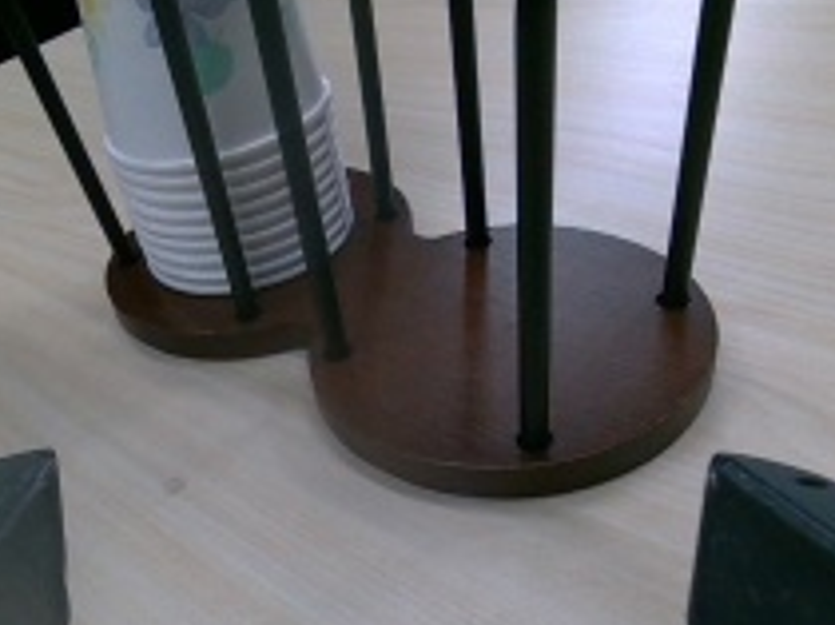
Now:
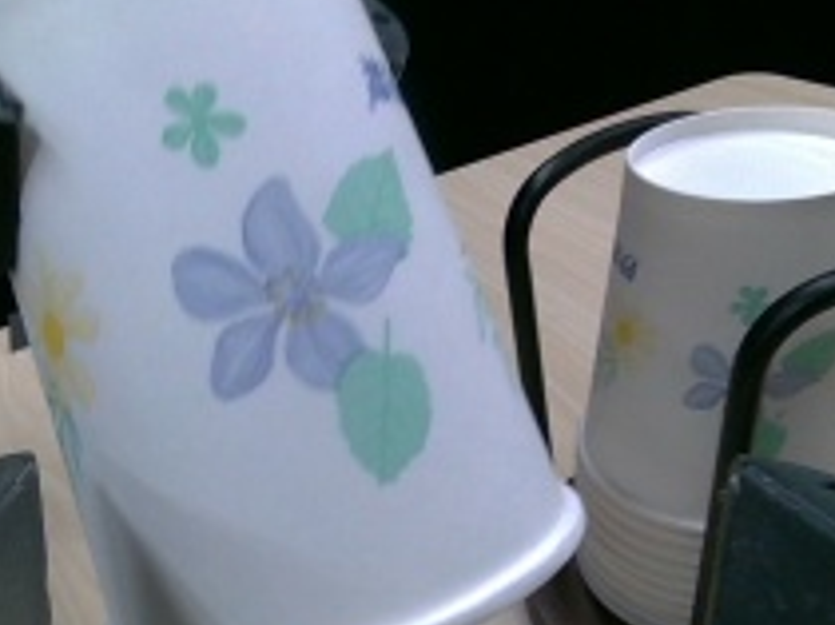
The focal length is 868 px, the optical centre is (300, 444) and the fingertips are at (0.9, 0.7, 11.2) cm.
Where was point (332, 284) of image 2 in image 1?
out of view
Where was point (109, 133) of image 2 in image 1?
out of view
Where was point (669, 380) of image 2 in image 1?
[129, 26]
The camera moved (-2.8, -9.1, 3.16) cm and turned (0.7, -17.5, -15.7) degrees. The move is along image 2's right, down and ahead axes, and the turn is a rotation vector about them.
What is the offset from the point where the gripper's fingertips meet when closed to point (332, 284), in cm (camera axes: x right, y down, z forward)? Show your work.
Same point in image 1: out of view, so can't triangulate
Depth ≈ 9.6 cm
Right of the camera = (x − centre x) × depth ÷ focal length = (332 − 300) × 9.6 ÷ 868 = 0.4 cm
Down from the camera = (y − centre y) × depth ÷ focal length = (284 − 444) × 9.6 ÷ 868 = -1.8 cm
Offset = (right, down, depth) − fingertips = (0.4, -1.8, 9.6) − (0.9, 0.7, 11.2) = (-0.5, -2.5, -1.6) cm
Is that point where the fingertips would close? no
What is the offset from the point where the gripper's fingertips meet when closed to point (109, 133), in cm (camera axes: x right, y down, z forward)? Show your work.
Same point in image 1: out of view, so can't triangulate
Depth ≈ 9.5 cm
Right of the camera = (x − centre x) × depth ÷ focal length = (109 − 300) × 9.5 ÷ 868 = -2.1 cm
Down from the camera = (y − centre y) × depth ÷ focal length = (133 − 444) × 9.5 ÷ 868 = -3.4 cm
Offset = (right, down, depth) − fingertips = (-2.1, -3.4, 9.5) − (0.9, 0.7, 11.2) = (-3.0, -4.1, -1.7) cm
Is that point where the fingertips would close? no
